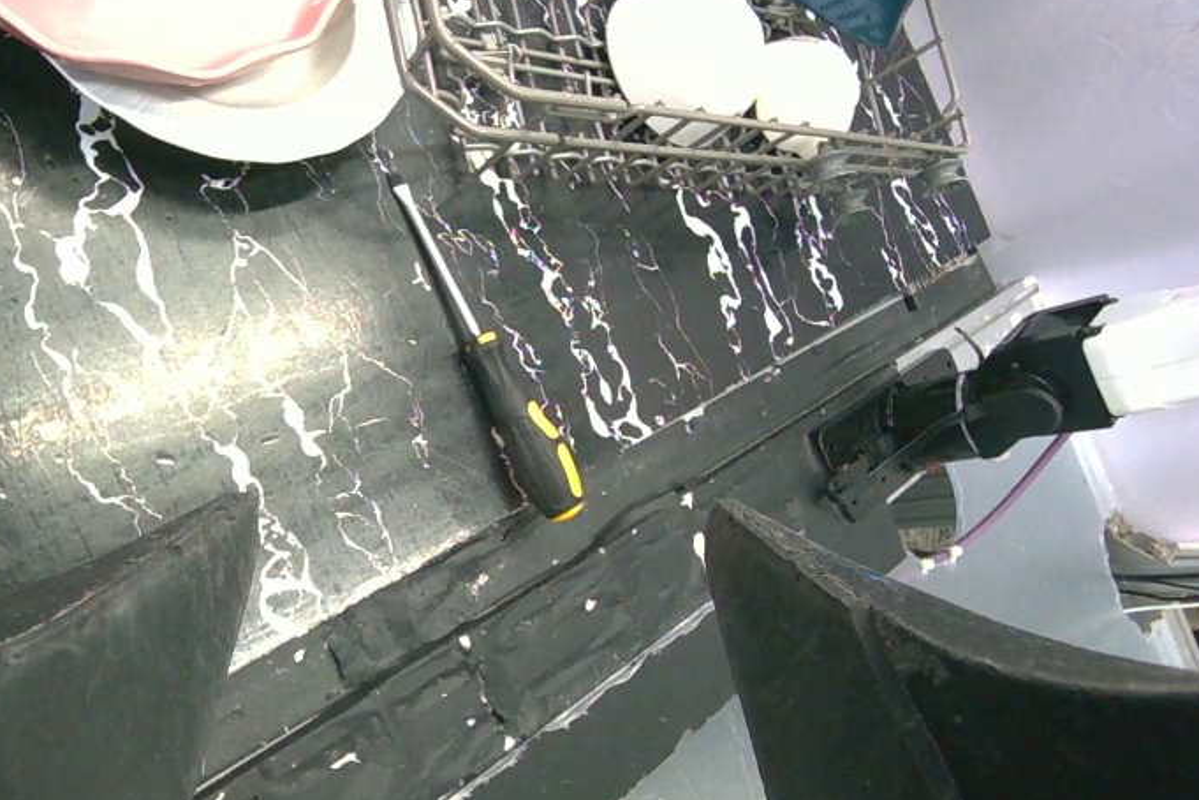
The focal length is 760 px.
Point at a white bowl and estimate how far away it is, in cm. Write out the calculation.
Location: (682, 32)
Opposite edges: (610, 52), (759, 52)
Span in the image = 759 - 610 = 149 px
Actual span ≈ 9.2 cm
Depth = focal length × actual span / span in the image = 760 × 9.2 / 149 = 46.9 cm
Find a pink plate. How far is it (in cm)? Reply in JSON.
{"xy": [148, 34], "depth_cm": 29.7}
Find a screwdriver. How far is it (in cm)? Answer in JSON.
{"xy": [543, 460], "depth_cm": 37.9}
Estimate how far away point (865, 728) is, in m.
0.086
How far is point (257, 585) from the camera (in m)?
0.327
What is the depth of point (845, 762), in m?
0.091
